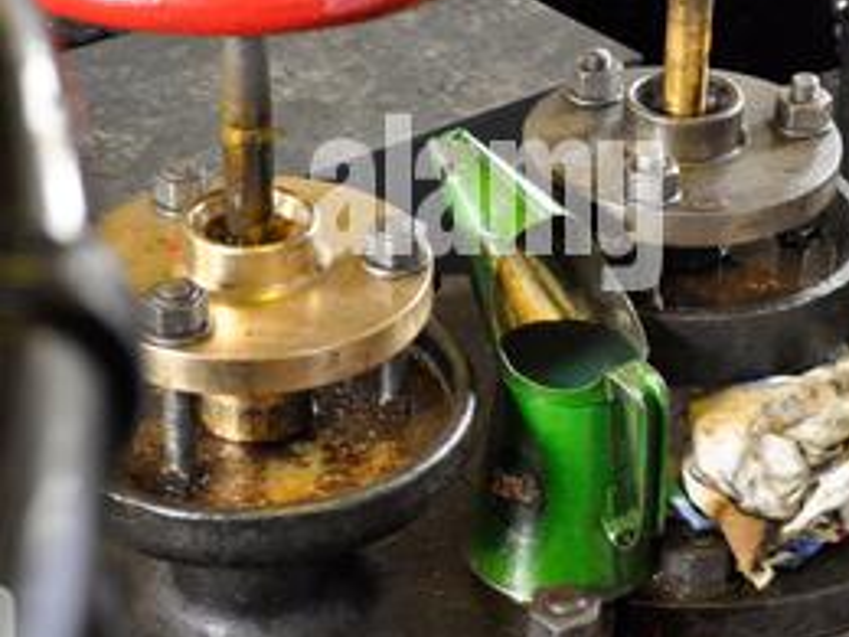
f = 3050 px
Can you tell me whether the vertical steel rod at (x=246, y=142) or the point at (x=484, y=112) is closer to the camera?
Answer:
The vertical steel rod at (x=246, y=142).
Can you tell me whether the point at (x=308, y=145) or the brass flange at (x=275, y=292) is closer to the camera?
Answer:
The brass flange at (x=275, y=292).
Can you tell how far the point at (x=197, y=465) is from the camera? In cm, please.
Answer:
192.4 cm.
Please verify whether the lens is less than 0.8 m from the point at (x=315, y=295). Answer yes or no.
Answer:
No.
